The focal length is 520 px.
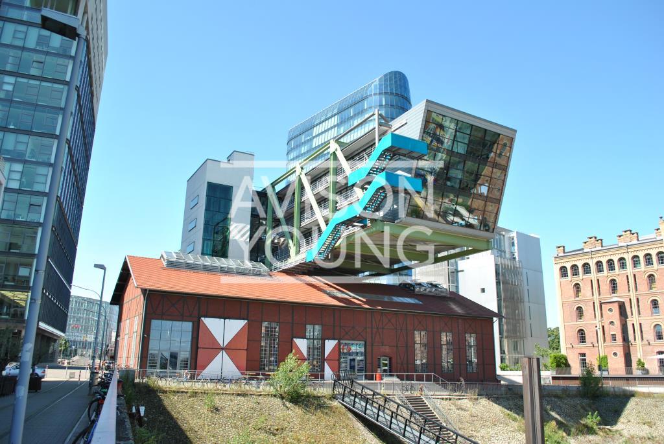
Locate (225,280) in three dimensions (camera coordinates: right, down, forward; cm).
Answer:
(-796, 443, 3884)

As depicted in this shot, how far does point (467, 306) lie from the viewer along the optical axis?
48406 mm

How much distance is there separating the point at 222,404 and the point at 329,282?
2154cm

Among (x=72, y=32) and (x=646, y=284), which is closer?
(x=72, y=32)

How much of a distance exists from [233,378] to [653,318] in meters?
58.0

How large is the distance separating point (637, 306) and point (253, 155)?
2119 inches

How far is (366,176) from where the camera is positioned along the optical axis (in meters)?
36.3

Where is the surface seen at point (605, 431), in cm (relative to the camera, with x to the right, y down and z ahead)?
(1920, 1472, 3638)

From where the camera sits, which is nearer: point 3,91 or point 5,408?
point 5,408

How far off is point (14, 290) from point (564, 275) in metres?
70.7

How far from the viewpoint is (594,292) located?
72812 mm

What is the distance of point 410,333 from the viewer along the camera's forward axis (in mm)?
42406

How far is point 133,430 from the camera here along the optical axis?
53.7 feet

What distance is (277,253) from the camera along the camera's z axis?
181 feet

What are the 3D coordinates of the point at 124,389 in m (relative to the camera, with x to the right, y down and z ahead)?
(-9.75, 7.85, 24.28)

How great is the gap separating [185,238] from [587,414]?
4557 centimetres

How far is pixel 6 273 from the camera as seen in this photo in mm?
52125

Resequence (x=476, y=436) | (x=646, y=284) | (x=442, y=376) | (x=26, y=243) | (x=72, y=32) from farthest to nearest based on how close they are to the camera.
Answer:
(x=646, y=284) > (x=26, y=243) > (x=442, y=376) > (x=476, y=436) > (x=72, y=32)

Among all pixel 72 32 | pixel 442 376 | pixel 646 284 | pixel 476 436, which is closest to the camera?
pixel 72 32

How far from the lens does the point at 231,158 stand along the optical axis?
202ft

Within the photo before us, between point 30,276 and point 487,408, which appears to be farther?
point 30,276

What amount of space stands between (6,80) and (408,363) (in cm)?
5068

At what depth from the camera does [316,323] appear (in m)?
38.8
